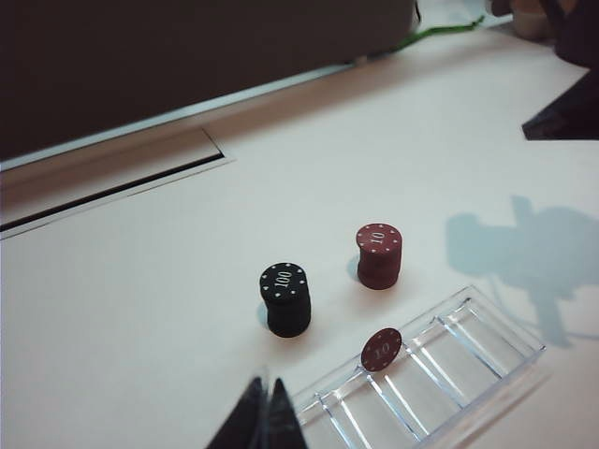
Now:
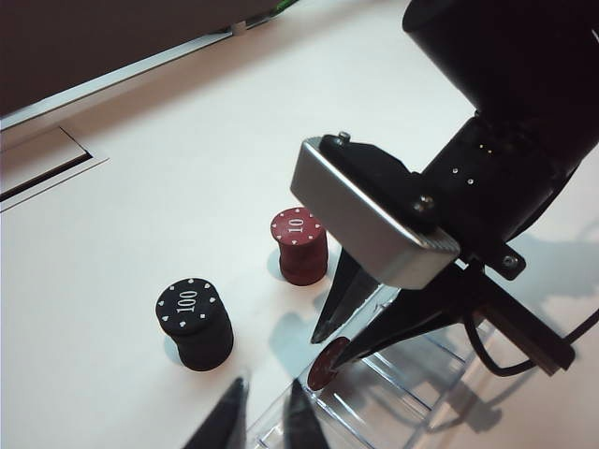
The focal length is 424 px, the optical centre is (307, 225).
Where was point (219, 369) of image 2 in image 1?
[295, 339]
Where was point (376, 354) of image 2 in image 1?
[425, 353]
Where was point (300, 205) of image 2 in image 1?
[386, 221]
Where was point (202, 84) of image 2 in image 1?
[320, 107]
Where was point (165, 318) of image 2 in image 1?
[265, 288]
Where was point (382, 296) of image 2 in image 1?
[441, 311]
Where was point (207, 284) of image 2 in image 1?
[299, 270]
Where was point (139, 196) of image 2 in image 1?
[255, 194]
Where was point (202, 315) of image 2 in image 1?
[293, 292]
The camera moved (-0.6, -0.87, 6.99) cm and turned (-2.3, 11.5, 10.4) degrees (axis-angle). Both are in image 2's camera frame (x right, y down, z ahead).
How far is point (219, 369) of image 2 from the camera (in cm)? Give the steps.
Match in image 1: (295, 339)
Lens distortion: small
With the camera's turn undone = (295, 339) rotated by (2.3, -11.5, -10.4) degrees = (229, 331)
Disparity in y = 331 - 369 = -38 px
Pixels from centre = 331 - 225 = 106 px
Depth = (focal length * move down - pixels from centre * move ahead) / disparity = (424 * (-0.87) - 106 * 6.99) / (-38) = (-368.88 - 740.94) / (-38) = -1109.82 / (-38) = 29.2 cm
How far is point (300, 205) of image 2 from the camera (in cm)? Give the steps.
Match in image 1: (386, 221)
Lens distortion: small
With the camera's turn undone = (386, 221) rotated by (2.3, -11.5, -10.4) degrees = (297, 198)
Disparity in y = 198 - 205 = -7 px, too small to triangulate
Estimated depth: about 40.3 cm
